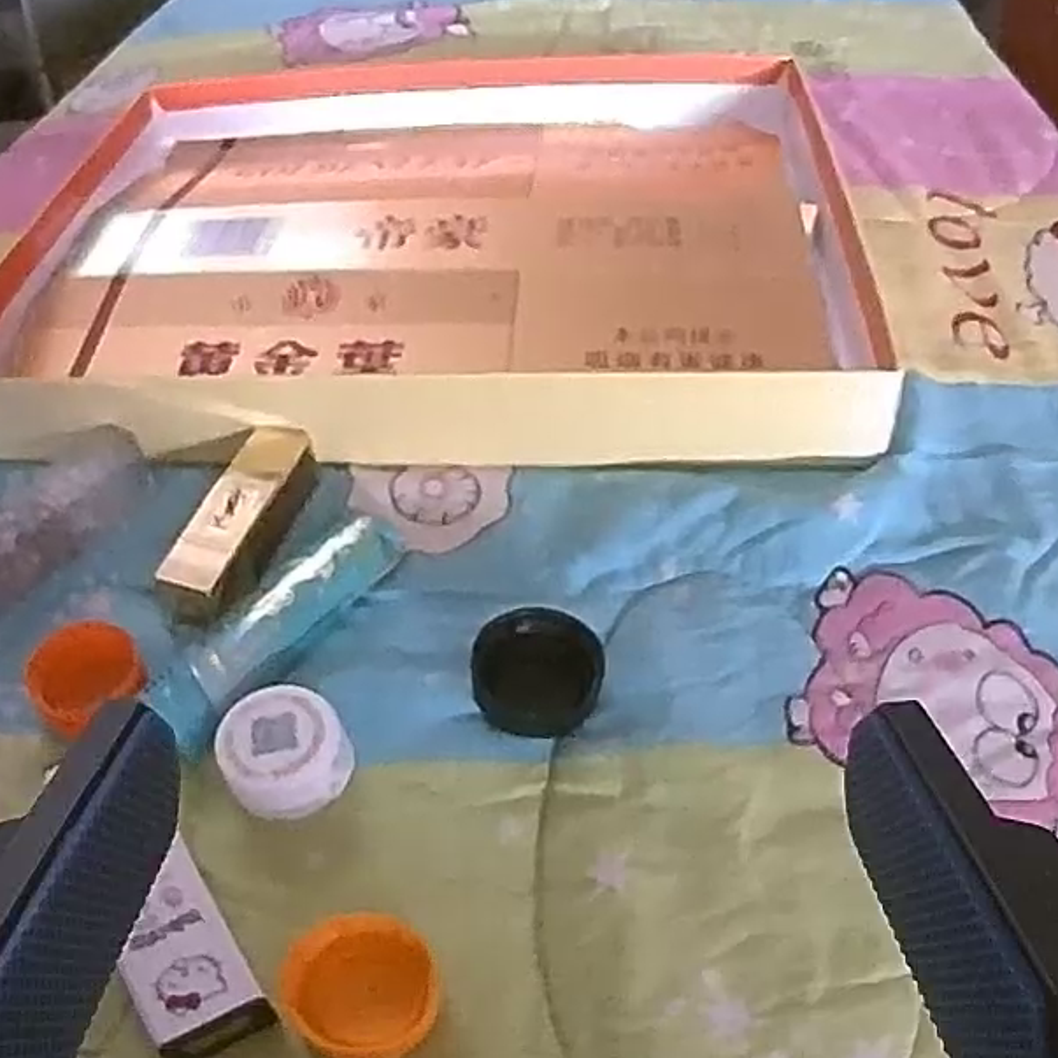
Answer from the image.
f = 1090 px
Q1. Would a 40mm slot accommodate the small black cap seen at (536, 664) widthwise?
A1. Yes

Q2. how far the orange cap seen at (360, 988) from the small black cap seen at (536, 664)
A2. Roughly 83mm in a straight line.

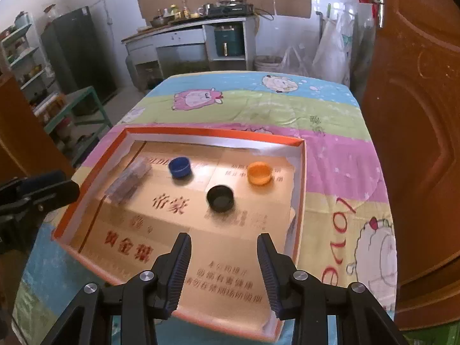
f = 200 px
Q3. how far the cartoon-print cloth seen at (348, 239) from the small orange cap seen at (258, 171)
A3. Roughly 137mm in a straight line.

